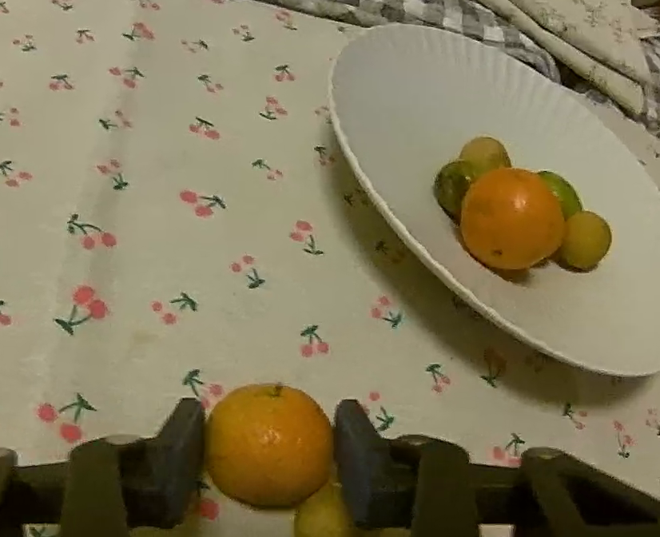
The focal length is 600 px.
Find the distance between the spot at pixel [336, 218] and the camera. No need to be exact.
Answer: 246mm
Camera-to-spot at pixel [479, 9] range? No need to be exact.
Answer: 383mm
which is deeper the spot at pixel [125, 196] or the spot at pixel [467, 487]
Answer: the spot at pixel [125, 196]
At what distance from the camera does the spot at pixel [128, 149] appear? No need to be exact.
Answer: 222mm
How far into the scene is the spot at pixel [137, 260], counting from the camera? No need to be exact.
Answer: 195mm
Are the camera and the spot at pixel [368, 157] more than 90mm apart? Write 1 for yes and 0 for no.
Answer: 1
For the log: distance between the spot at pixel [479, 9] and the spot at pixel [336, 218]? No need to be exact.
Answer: 236mm
